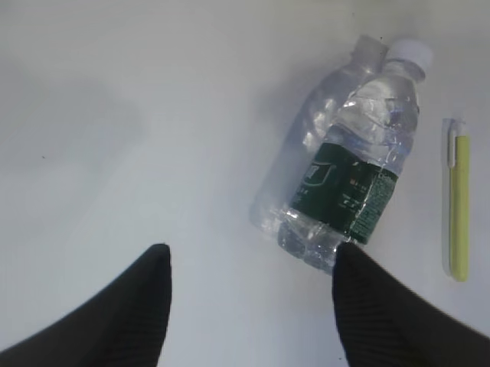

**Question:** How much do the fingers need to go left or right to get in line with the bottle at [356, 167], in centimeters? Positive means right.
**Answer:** 7.1

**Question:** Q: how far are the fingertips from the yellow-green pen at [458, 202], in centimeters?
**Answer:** 25.3

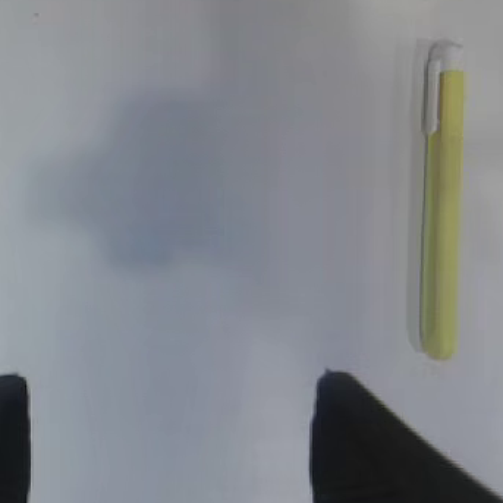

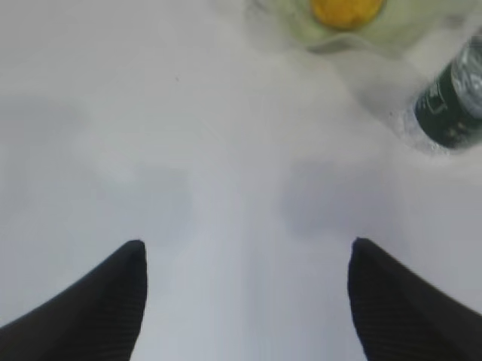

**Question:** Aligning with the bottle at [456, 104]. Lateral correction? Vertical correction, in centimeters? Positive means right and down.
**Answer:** (13.6, -2.4)

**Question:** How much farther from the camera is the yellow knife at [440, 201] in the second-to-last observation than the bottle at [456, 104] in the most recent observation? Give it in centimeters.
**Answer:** 5.3

